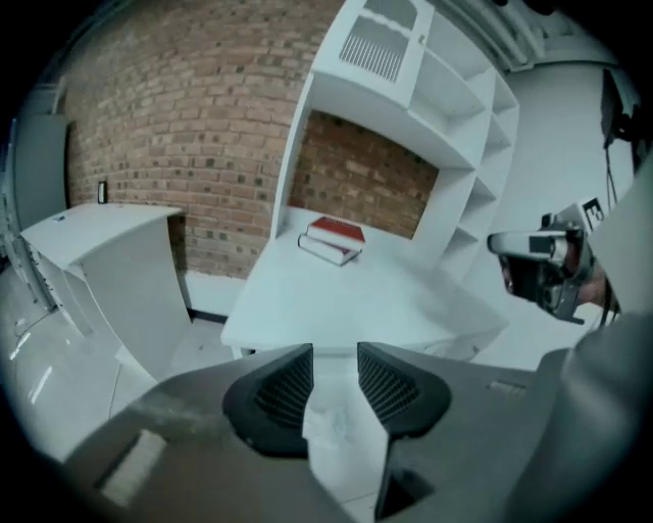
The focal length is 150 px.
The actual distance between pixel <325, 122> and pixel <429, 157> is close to 20 in.
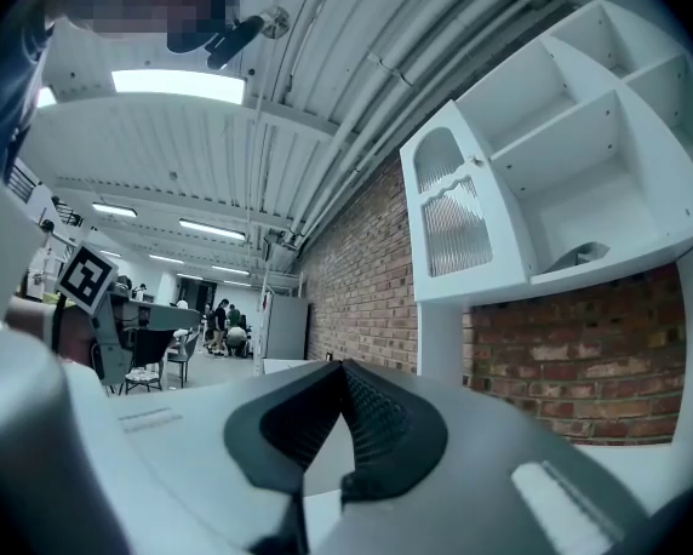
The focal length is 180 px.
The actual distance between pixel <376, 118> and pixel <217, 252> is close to 176 in.
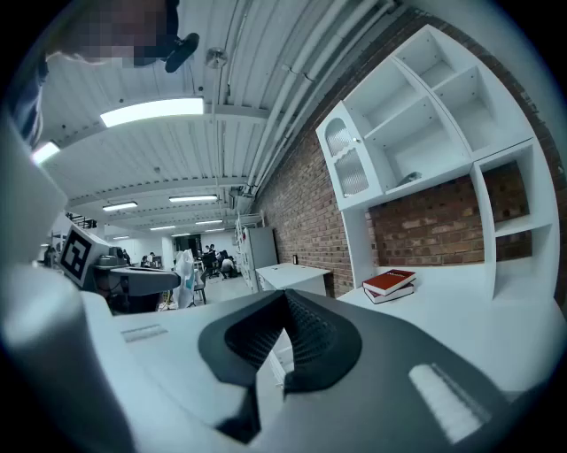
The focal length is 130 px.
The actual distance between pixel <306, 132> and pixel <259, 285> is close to 102 in.
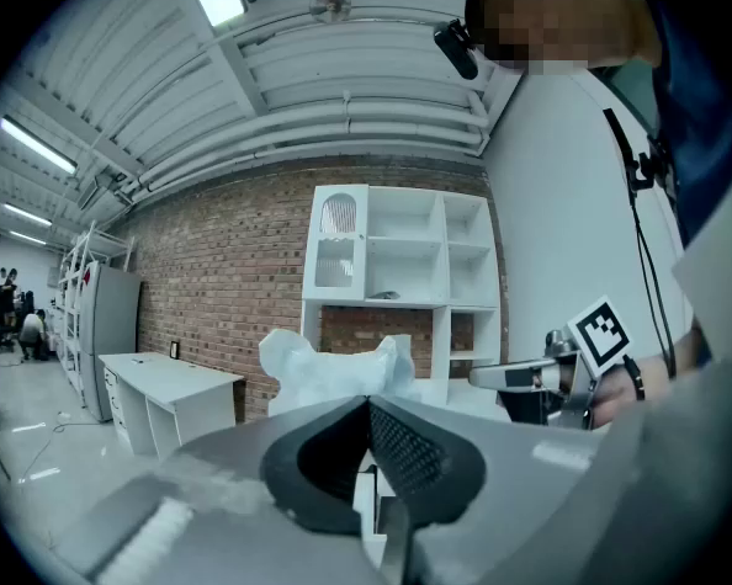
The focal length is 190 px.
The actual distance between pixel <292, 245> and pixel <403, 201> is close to 31 in.
